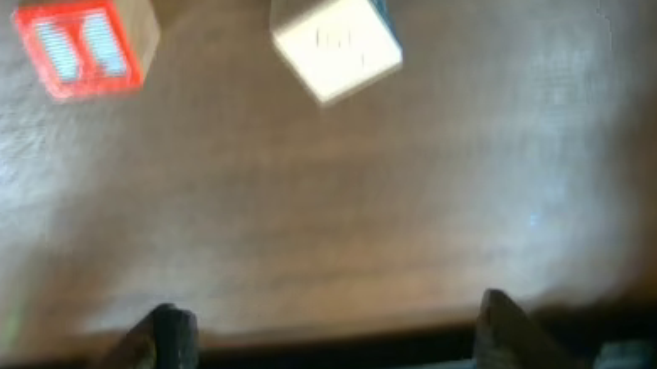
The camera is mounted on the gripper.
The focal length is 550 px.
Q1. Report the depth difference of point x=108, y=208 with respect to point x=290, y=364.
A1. -0.092 m.

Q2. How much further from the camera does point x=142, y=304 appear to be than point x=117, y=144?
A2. 0.079 m.

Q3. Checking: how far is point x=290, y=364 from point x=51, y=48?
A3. 0.241 m.

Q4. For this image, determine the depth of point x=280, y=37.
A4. 0.155 m.

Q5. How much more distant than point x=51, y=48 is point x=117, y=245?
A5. 0.109 m.

